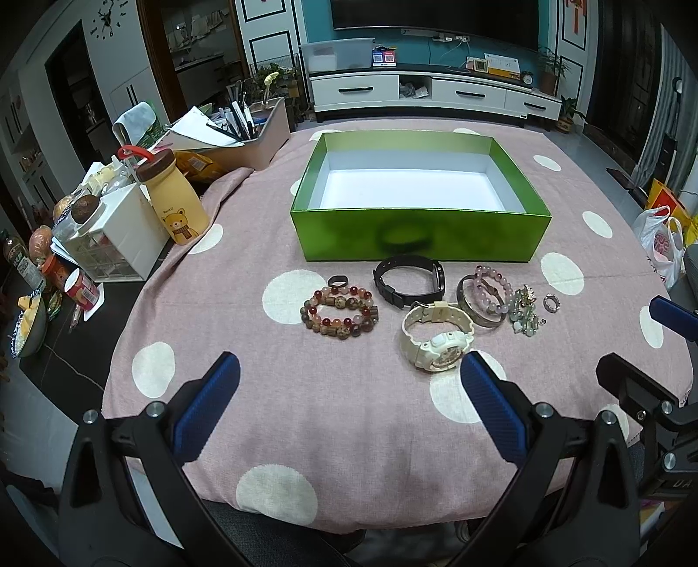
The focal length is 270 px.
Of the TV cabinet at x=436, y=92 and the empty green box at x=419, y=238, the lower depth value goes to the empty green box.
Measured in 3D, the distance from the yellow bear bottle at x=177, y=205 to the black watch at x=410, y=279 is 13 inches.
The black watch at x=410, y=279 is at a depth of 11 inches.
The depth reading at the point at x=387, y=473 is 6 inches.
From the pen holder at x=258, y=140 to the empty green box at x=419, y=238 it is 14 inches.
